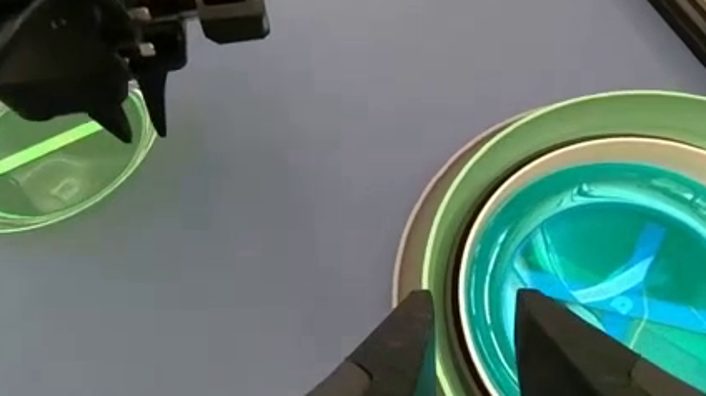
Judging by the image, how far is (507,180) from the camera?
0.984 ft

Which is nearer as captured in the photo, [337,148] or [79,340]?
[79,340]

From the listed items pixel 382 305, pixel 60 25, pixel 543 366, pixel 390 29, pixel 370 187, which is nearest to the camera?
pixel 543 366

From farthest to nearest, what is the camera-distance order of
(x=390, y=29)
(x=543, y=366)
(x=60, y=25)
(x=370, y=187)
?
1. (x=390, y=29)
2. (x=370, y=187)
3. (x=60, y=25)
4. (x=543, y=366)

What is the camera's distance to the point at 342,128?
0.385 m

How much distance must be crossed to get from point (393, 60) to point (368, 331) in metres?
0.215

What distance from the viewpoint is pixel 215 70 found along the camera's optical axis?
1.428 ft

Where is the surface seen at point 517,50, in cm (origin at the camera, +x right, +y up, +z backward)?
(12.5, 11.2, -40.9)

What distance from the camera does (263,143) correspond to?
1.267 ft

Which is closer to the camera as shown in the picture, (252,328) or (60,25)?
(60,25)

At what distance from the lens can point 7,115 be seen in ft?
1.413

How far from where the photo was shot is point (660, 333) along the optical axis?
9.87 inches

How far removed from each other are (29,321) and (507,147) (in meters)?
0.296

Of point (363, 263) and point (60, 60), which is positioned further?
point (363, 263)

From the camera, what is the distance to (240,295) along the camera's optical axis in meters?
0.322

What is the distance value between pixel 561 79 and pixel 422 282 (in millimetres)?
202

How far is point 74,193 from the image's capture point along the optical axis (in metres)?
0.381

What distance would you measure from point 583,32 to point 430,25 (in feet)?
0.392

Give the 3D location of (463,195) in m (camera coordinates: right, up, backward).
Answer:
(0.063, 0.001, -0.304)

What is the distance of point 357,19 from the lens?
0.451 metres

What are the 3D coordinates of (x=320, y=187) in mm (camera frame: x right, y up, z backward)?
(-20, 7, -359)

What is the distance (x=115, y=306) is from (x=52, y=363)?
4.3cm

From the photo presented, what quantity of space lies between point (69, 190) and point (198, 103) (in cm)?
10.4
